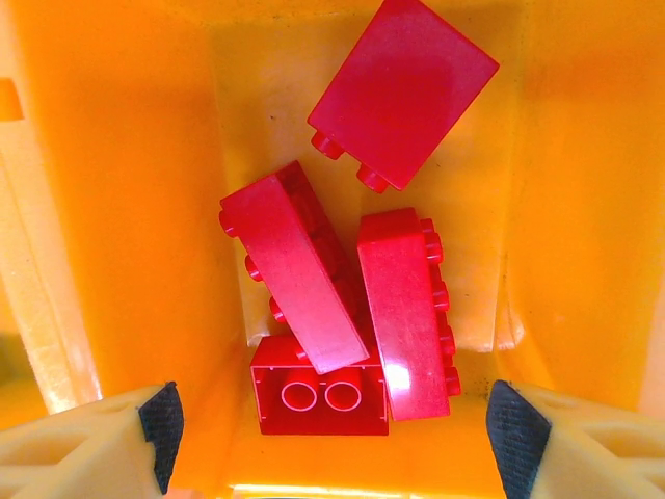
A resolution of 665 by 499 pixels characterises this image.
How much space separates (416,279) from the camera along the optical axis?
0.391ft

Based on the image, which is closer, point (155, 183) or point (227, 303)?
point (155, 183)

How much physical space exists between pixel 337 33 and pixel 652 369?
0.119m

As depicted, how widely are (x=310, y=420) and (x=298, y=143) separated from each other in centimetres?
10.1

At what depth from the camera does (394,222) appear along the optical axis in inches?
5.07

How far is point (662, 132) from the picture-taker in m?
0.076

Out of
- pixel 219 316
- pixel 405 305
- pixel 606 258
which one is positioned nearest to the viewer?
pixel 606 258

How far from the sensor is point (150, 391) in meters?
0.084

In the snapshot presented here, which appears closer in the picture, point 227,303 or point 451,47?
point 451,47

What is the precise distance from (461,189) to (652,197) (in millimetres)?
62

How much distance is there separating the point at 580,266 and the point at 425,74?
0.204ft

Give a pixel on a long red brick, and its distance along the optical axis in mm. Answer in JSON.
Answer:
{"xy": [296, 277], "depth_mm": 122}

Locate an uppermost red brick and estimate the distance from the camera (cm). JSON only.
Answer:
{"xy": [404, 88], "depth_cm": 10.2}

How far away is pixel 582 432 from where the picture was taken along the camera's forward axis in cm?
6.6

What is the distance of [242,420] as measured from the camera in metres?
0.158

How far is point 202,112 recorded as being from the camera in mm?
129

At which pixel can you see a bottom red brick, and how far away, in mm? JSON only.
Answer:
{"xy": [312, 400], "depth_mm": 147}

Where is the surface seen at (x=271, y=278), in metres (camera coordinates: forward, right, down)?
(0.123, -0.017, 0.008)

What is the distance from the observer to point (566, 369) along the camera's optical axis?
0.361ft

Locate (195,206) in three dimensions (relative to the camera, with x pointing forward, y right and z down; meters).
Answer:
(0.126, -0.041, -0.014)
